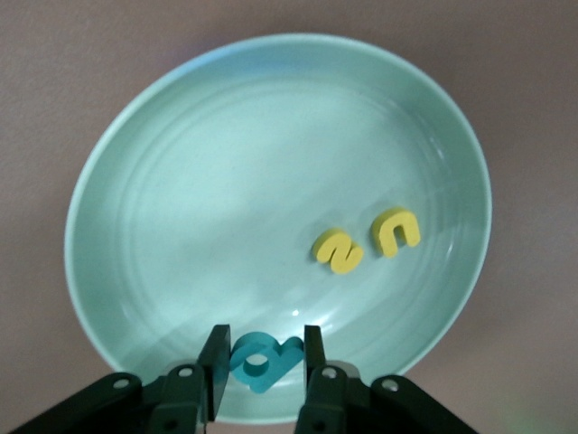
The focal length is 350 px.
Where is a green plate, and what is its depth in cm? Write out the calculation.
Pixel: (181, 180)
Opposite edges: (69, 208), (491, 208)
Span in pixels = 491 - 69 = 422 px
True span ≈ 18.7 cm
Distance = focal length × true span / span in pixels = 350 × 18.7 / 422 = 15.5 cm
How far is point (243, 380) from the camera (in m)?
0.152
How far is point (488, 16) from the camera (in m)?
0.163
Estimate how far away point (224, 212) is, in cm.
16.9
